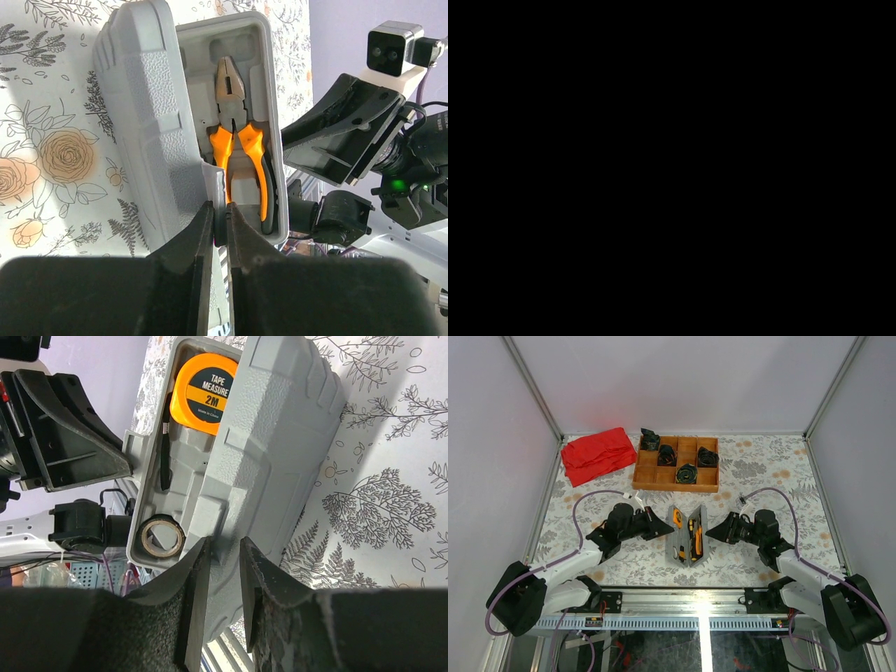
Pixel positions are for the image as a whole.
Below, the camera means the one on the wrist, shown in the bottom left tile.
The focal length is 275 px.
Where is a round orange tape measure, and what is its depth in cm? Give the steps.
Pixel: (205, 388)
Endpoints: (189, 427), (213, 353)
Span in the image = sqrt((213 - 189)^2 + (427 - 353)^2) = 78 px
Physical span: about 4.8 cm
Depth = focal length * physical span / span in the image = 275 * 4.8 / 78 = 16.9 cm
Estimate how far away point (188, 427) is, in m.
0.206
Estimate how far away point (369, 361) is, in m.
0.194
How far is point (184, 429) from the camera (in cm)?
20.7
